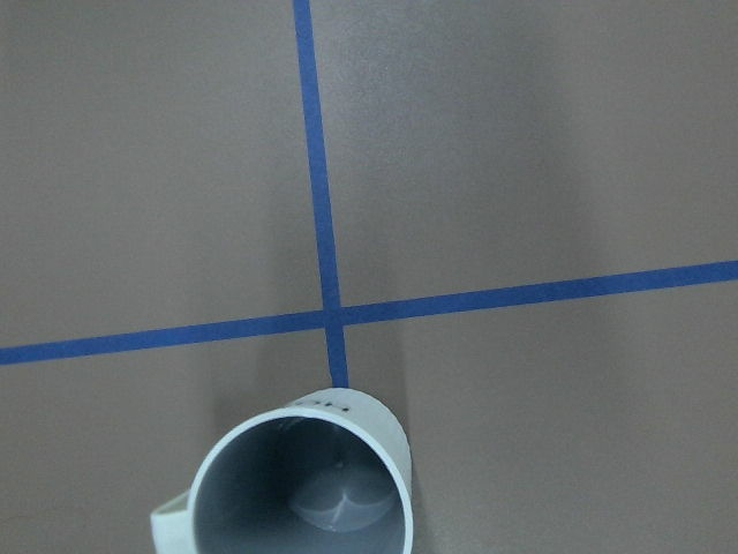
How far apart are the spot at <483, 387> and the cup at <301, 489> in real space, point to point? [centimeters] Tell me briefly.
The distance separating the spot at <483, 387> and the cup at <301, 489> is roughly 11.3 cm.
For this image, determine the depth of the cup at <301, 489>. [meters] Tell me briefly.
Looking through the camera, the cup at <301, 489> is about 0.288 m away.
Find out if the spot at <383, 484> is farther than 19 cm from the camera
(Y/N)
Y
